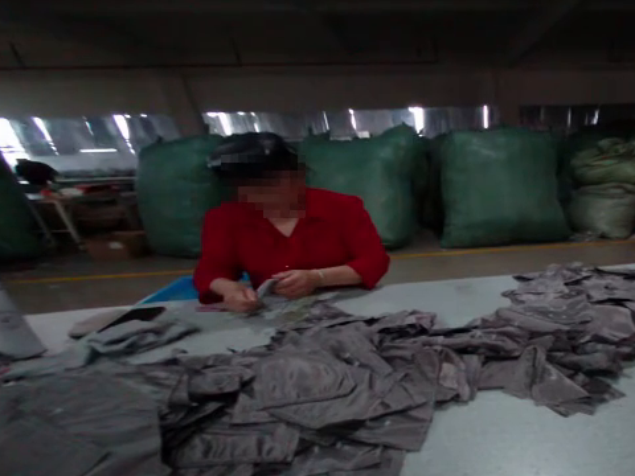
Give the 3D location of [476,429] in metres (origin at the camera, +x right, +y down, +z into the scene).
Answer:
(0.200, 0.343, 0.478)

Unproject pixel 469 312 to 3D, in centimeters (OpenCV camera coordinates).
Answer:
(34.8, 22.9, 91.2)

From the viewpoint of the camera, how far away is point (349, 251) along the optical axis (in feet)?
3.986

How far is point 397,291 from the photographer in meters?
1.136

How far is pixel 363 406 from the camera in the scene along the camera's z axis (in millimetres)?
552

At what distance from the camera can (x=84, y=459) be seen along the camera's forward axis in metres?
0.471

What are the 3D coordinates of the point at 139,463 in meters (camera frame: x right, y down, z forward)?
(-0.176, 0.302, 0.454)

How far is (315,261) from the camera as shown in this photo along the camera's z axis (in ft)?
4.155

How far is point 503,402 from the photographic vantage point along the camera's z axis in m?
0.523

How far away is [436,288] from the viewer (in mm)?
1111

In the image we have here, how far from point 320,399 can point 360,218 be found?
794 millimetres

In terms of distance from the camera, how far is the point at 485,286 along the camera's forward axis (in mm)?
1067

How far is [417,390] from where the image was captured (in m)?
0.566
